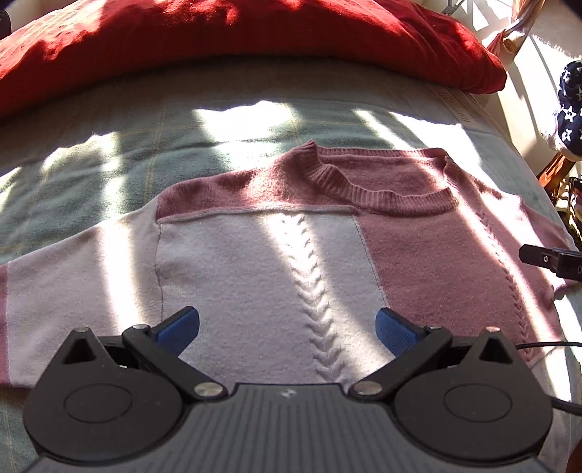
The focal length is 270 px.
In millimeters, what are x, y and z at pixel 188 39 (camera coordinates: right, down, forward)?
(-153, -318, 308)

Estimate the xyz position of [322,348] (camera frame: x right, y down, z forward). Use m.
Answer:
(0.023, 0.069, 0.172)

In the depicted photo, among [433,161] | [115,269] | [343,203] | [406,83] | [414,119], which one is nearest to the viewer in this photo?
[115,269]

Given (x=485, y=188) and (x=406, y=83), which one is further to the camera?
(x=406, y=83)

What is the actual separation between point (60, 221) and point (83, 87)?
11.45 inches

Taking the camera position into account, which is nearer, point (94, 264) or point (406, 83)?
point (94, 264)

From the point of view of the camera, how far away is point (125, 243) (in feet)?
0.631

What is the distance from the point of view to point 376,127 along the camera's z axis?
12.76 inches

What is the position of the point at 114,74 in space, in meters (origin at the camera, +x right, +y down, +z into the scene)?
(-0.284, -0.280, 0.310)

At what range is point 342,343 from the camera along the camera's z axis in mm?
176

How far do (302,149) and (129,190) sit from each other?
0.560 feet

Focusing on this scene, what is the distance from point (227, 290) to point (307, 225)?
85 mm

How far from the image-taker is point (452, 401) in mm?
47

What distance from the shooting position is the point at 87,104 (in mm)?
291

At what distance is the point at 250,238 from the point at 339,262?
72 mm

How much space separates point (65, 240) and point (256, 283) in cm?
18.4

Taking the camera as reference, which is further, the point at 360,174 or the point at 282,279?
the point at 360,174

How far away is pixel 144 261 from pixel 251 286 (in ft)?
0.272

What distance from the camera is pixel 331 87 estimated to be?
1.198 feet

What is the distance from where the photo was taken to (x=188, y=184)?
0.220 metres

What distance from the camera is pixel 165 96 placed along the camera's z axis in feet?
1.013

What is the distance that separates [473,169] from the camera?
335mm

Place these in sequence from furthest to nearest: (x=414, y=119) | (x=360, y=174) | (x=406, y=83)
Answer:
1. (x=406, y=83)
2. (x=414, y=119)
3. (x=360, y=174)
